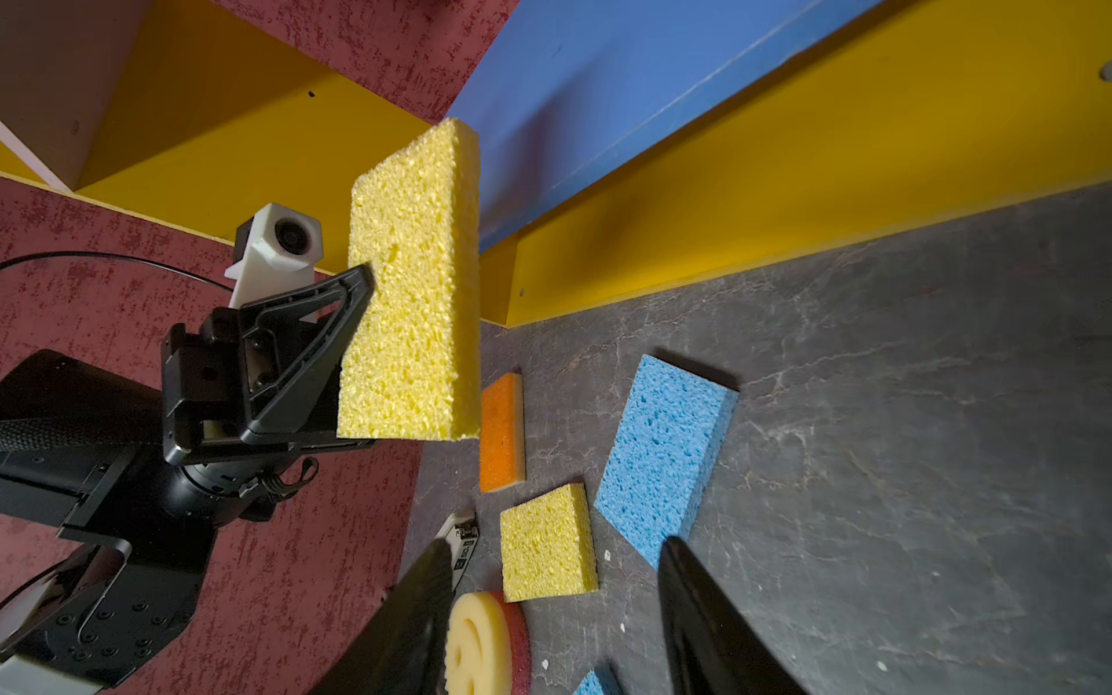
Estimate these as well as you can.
### How long is the blue sponge at (673, 425) at its longest point in mm? Tell me briefly.
Maybe 119 mm.

### how far between the orange sponge at (504, 411) and the blue sponge at (673, 425)
(Unit: mm) Tell me briefly.
roughly 223 mm

### What's the grasp width for the blue sponge at (673, 425) in mm? Tell me briefly.
roughly 75 mm

